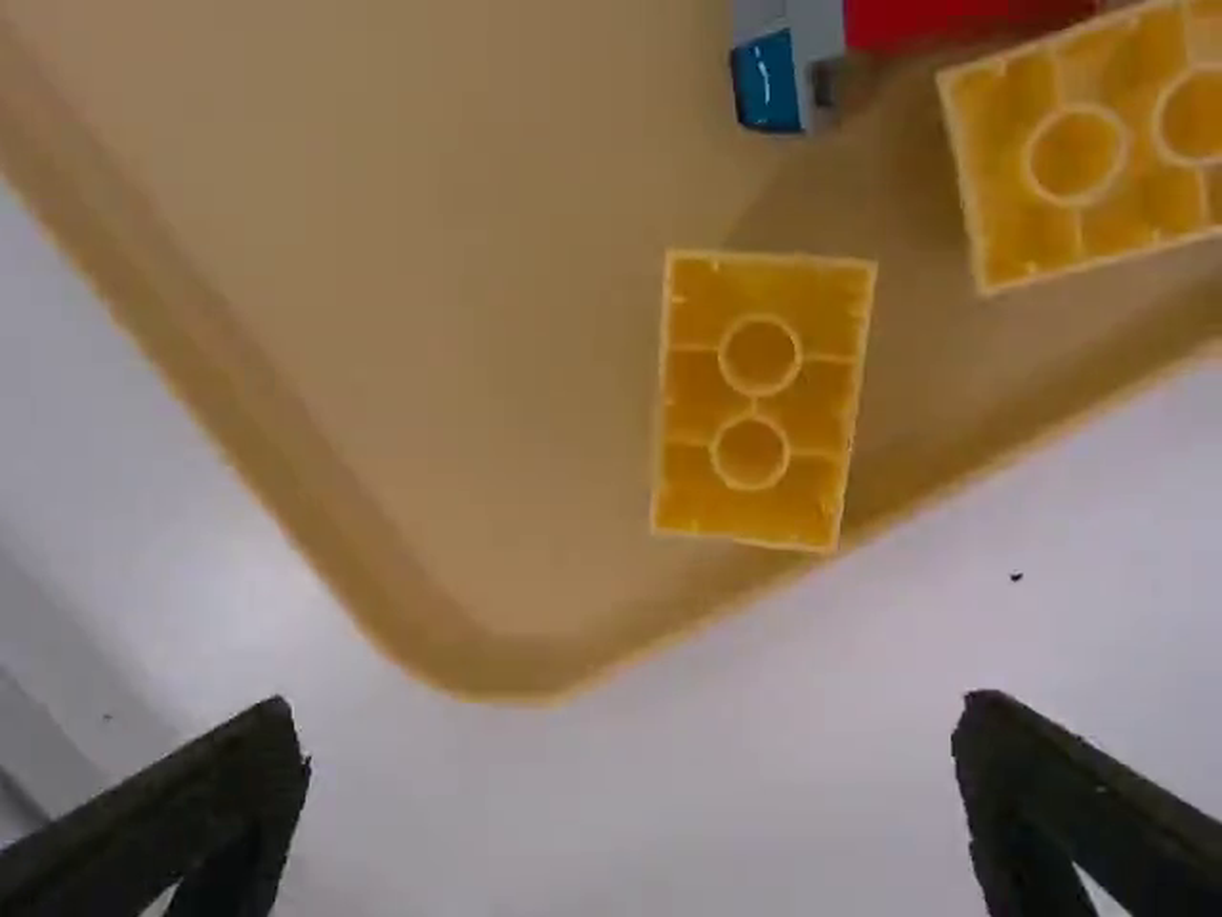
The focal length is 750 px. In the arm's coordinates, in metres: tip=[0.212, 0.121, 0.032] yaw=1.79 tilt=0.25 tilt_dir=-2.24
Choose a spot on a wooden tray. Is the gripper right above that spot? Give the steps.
Wooden tray: pixel (512, 669)
Spot straight below the gripper: (679, 550)
Offset right in the image ≈ -0.038 m
Offset up in the image ≈ -0.033 m
Image right, in the arm's axes = (cos(yaw), sin(yaw)) = (cos(1.79), sin(1.79)) = (-0.217, 0.976)
Image up, in the arm's axes = (-sin(yaw), cos(yaw)) = (-0.976, -0.217)
Move = offset right × image right + offset up × image up = -0.038 × (-0.217, 0.976) + (-0.033) × (-0.976, -0.217) = (0.040, -0.030) m
New position = tip + move = (0.212, 0.121) + (0.040, -0.030) = (0.252, 0.091) m
Distance to move = √(0.040² + (-0.030)²) = 0.050 m
Lined up (within 0.02 m)? 0.050 ≥ 0.02, so no
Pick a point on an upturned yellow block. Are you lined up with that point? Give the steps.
Upturned yellow block: pixel (757, 402)
Spot straight below the gripper: (679, 550)
Offset right in the image ≈ 0.015 m
Offset up in the image ≈ 0.035 m
Image right, in the arm's axes = (cos(yaw), sin(yaw)) = (cos(1.79), sin(1.79)) = (-0.217, 0.976)
Image up, in the arm's axes = (-sin(yaw), cos(yaw)) = (-0.976, -0.217)
Move = offset right × image right + offset up × image up = 0.015 × (-0.217, 0.976) + 0.035 × (-0.976, -0.217) = (-0.037, 0.007) m
New position = tip + move = (0.212, 0.121) + (-0.037, 0.007) = (0.175, 0.128) m
Distance to move = √((-0.037)² + 0.007²) = 0.038 m
Lined up (within 0.02 m)? 0.038 ≥ 0.02, so no
